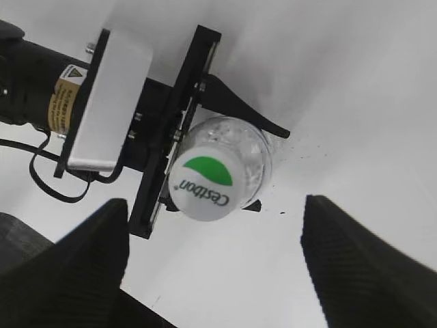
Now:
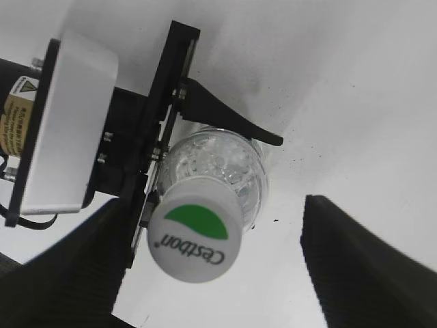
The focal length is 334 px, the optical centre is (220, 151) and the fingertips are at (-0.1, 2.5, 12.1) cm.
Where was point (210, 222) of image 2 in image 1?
[220, 171]
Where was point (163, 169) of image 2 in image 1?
[183, 146]
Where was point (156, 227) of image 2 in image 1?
[175, 174]
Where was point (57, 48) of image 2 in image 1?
[108, 34]
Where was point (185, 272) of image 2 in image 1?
[196, 211]
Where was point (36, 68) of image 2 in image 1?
[90, 51]
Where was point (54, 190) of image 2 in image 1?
[96, 147]
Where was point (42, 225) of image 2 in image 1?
[73, 199]
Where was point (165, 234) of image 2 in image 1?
[183, 180]
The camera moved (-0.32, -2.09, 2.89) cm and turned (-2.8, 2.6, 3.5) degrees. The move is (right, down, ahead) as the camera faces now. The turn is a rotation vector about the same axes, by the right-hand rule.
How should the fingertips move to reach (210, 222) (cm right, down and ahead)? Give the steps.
Same point in image 1: (220, 171)
Lens distortion: small
Without the rotation = (220, 171) rotated by (2.8, -2.6, -3.5) degrees = (206, 155)
Shift in y = 155 - 222 = -67 px
Pixels from centre = 155 - 151 = 4 px
Depth = (focal length × move down - pixels from centre × move ahead) / shift = (334 × (-2.09) - 4 × 2.89) / (-67) = (-698.06 - 11.56) / (-67) = -709.62 / (-67) = 10.6 cm
Right of the camera = (x - centre x) × depth / focal length = (210 - 220) × 10.6 / 334 = -0.3 cm
Down from the camera = (y - centre y) × depth / focal length = (222 - 151) × 10.6 / 334 = 2.3 cm
Offset = (right, down, depth) - fingertips = (-0.3, 2.3, 10.6) - (-0.1, 2.5, 12.1) = (-0.2, -0.2, -1.5) cm
Would closing now pinch that exact spot? yes
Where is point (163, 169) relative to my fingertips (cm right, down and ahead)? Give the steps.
Same point in image 1: (183, 146)
Lens distortion: small
Without the rotation = (183, 146) rotated by (2.8, -2.6, -3.5) degrees = (167, 132)
Shift in y = 132 - 169 = -37 px
Pixels from centre = 132 - 151 = -19 px
Depth = (focal length × move down - pixels from centre × move ahead) / shift = (334 × (-2.09) - (-19) × 2.89) / (-37) = (-698.06 - (-54.91)) / (-37) = -643.15 / (-37) = 17.4 cm
Right of the camera = (x - centre x) × depth / focal length = (163 - 220) × 17.4 / 334 = -3.0 cm
Down from the camera = (y - centre y) × depth / focal length = (169 - 151) × 17.4 / 334 = 0.9 cm
Offset = (right, down, depth) - fingertips = (-3.0, 0.9, 17.4) - (-0.1, 2.5, 12.1) = (-2.9, -1.6, 5.3) cm
Would closing now pinch that exact spot? no
